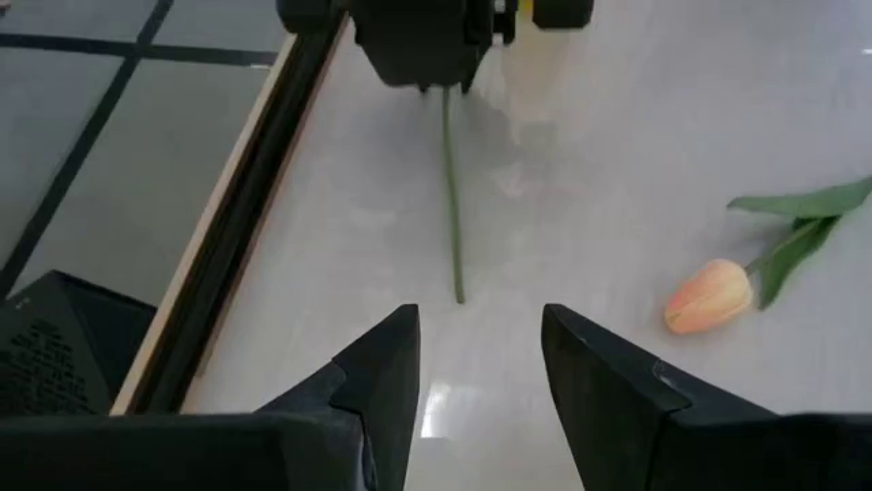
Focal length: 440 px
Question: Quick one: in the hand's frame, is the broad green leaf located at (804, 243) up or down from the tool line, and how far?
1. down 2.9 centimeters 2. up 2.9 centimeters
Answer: 1.

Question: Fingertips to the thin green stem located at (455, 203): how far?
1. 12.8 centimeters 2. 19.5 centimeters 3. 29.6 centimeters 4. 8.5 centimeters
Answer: 2.

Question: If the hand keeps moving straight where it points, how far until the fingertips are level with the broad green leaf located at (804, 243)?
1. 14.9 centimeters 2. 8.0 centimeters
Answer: 1.

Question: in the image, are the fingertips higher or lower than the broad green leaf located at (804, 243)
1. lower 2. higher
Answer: 1.

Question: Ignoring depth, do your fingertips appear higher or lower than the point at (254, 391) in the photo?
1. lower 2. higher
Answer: 2.

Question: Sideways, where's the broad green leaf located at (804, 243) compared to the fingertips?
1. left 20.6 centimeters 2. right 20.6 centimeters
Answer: 2.

